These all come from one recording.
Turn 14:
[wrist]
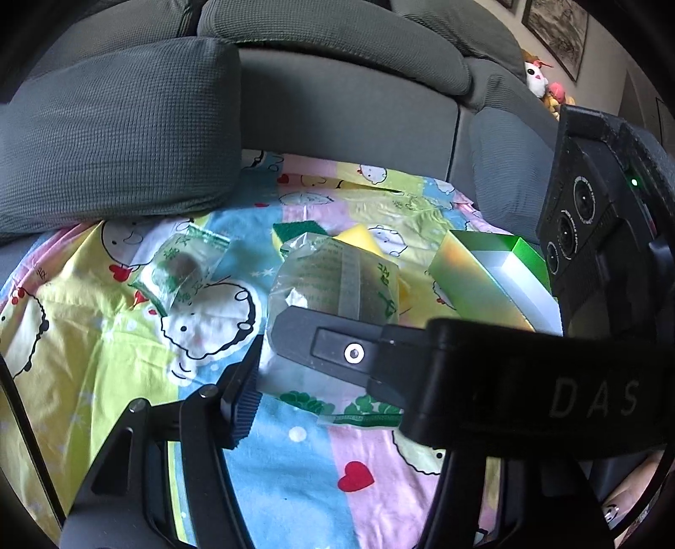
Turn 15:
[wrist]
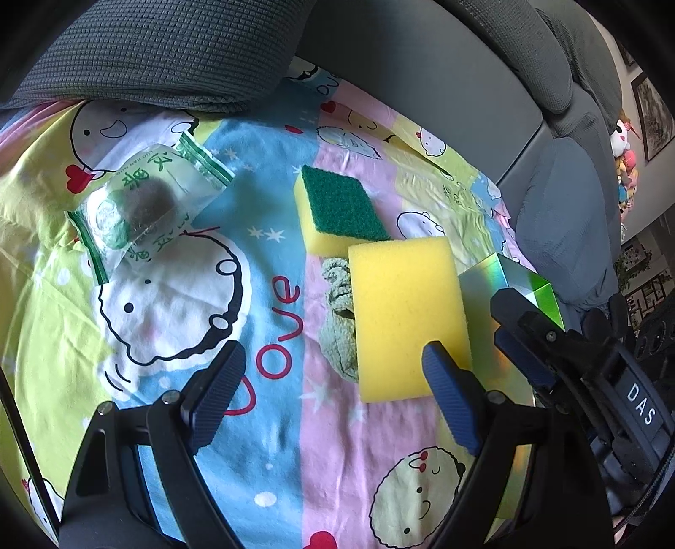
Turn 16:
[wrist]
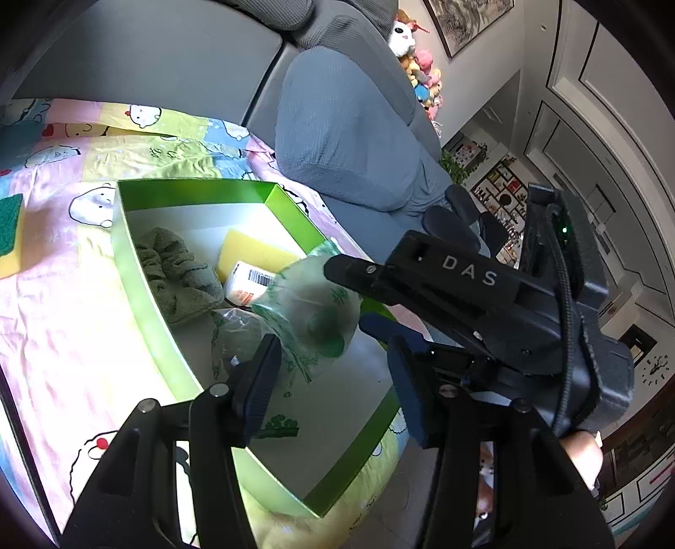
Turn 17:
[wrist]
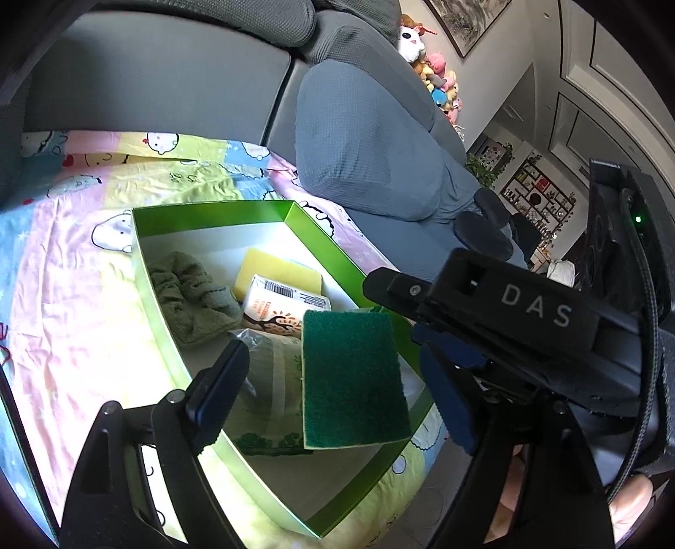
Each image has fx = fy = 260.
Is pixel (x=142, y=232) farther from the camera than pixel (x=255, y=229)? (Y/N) N
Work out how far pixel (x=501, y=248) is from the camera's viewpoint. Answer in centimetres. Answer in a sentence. Its depth is about 118.6 cm.
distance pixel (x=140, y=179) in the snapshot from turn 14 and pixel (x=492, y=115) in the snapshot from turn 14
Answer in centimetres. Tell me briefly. Somewhere around 80.3 cm.
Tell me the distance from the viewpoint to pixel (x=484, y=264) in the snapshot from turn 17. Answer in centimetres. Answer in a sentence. Pixel (x=484, y=264) in the snapshot from turn 17 sits about 6.6 cm away.
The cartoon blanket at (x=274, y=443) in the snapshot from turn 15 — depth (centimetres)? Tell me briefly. About 12.8 cm from the camera.
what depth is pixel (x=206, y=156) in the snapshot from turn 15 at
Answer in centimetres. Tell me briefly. Around 15.3 cm.
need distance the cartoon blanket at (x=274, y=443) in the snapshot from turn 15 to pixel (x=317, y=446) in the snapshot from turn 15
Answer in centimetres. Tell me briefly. 2.7 cm
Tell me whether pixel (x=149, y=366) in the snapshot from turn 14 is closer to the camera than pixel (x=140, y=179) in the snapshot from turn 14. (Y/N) Y
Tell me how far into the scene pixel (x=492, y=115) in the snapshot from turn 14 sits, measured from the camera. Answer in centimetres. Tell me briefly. Somewhere near 51.6 cm.
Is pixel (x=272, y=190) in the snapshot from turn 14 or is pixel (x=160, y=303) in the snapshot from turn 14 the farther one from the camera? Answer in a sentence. Pixel (x=272, y=190) in the snapshot from turn 14 lies farther out.
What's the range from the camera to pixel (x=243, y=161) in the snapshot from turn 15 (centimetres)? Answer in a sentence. I'd estimate 22.1 cm.
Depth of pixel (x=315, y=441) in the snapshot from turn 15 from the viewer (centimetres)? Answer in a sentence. The camera is 13.9 cm from pixel (x=315, y=441) in the snapshot from turn 15.
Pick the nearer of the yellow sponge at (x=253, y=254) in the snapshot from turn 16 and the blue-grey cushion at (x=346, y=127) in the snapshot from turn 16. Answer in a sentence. The yellow sponge sits closer.
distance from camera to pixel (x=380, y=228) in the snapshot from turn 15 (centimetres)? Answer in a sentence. The depth is 20.2 cm.
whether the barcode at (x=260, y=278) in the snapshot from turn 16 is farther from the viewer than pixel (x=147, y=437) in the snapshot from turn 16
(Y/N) Y
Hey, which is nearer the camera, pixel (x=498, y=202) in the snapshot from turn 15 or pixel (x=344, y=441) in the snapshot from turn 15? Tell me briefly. Looks like pixel (x=344, y=441) in the snapshot from turn 15.
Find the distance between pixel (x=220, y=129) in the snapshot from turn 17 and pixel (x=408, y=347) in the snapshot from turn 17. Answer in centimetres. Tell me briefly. Roughly 56.0 cm in a straight line.
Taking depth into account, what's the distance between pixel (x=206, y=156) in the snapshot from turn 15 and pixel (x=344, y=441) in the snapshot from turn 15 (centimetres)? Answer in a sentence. That's roughly 21.8 cm.
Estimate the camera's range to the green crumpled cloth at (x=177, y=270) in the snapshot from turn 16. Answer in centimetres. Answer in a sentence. I'd estimate 18.8 cm.
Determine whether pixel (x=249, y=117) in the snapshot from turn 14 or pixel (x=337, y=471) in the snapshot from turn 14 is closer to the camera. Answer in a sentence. Pixel (x=337, y=471) in the snapshot from turn 14 is closer to the camera.
